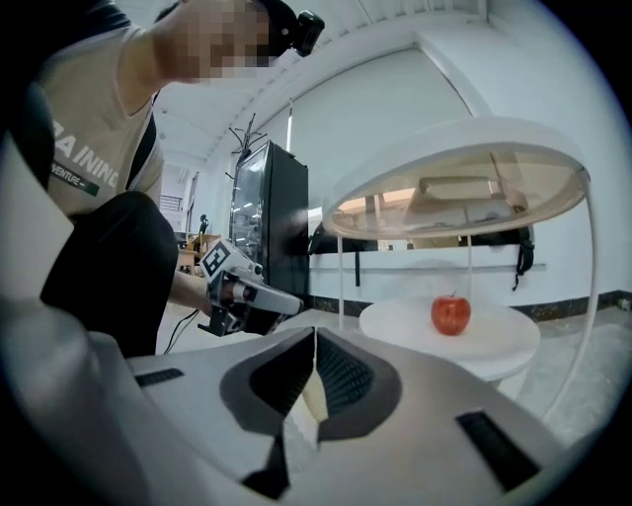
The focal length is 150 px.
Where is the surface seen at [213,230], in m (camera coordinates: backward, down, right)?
(-2.552, -0.436, -2.003)

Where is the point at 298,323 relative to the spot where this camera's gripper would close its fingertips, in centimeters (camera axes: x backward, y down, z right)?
(-70.9, 35.7, -9.8)

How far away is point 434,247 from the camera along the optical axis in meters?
0.66

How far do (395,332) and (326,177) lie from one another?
129.9cm

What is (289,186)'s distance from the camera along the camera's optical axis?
93.7 centimetres

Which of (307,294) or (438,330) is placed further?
(307,294)

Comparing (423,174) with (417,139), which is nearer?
(417,139)

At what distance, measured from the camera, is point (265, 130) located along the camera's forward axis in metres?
1.96

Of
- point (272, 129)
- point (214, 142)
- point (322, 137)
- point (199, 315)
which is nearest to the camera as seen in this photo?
point (199, 315)

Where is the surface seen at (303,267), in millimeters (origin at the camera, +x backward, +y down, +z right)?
(-1042, 100, -92)

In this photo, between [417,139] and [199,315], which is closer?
[417,139]

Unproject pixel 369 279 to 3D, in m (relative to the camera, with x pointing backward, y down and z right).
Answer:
(-0.848, 0.155, 0.314)

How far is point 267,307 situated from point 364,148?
133.7 centimetres

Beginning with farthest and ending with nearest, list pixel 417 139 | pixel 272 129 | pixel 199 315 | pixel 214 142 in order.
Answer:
pixel 214 142 > pixel 272 129 > pixel 199 315 > pixel 417 139

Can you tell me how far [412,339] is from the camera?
0.781 feet

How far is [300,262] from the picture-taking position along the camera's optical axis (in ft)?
3.33

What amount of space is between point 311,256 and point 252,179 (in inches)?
25.79

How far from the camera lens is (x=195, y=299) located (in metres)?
0.23

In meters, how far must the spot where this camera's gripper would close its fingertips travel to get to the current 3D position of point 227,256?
0.19

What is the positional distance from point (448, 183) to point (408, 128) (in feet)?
3.64

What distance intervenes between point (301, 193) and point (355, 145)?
2.130 ft

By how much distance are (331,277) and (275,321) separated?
2.550 ft

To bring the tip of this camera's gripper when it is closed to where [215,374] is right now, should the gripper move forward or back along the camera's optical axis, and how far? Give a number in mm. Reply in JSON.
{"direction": "back", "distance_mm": 58}

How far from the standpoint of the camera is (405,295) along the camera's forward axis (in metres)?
0.73

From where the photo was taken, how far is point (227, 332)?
20.6 cm

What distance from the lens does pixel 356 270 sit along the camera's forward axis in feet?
2.81

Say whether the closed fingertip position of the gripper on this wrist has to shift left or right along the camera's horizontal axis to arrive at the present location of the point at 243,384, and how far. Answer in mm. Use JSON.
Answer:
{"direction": "left", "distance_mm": 25}
